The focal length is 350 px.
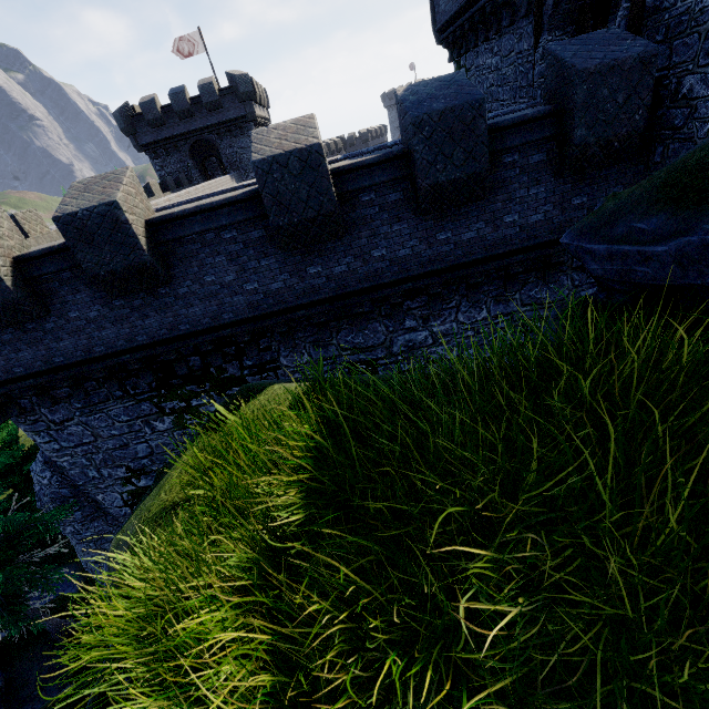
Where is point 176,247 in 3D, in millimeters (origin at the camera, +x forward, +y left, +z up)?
(7645, 3834, 2305)

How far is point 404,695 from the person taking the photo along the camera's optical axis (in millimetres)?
1769

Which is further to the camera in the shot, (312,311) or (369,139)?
(369,139)

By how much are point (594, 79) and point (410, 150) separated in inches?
130

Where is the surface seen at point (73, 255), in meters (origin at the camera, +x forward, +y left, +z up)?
(7.58, 6.01, 2.12)

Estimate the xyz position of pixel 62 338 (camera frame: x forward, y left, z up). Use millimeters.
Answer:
(8523, 7019, 386)

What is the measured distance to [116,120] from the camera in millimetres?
29812

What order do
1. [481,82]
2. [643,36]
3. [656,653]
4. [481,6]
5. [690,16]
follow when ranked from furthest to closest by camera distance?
[481,82], [481,6], [643,36], [690,16], [656,653]

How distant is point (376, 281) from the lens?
27.3ft

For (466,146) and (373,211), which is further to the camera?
(373,211)

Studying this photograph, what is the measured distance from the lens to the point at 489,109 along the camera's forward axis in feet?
44.7

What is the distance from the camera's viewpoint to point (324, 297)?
8.41 metres

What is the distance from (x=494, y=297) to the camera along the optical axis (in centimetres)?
936

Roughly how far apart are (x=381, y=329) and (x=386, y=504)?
25.5 ft

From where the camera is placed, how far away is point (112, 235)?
6.94 m

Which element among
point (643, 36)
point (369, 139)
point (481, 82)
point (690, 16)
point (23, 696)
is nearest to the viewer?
point (690, 16)

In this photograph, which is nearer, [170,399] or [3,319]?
[3,319]

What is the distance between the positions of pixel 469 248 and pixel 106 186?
766 centimetres

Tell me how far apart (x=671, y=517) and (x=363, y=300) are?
7.65 metres

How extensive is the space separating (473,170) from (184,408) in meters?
9.65

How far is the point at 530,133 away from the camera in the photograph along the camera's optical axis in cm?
700

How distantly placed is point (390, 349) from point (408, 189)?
4170mm

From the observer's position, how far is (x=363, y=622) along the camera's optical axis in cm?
180
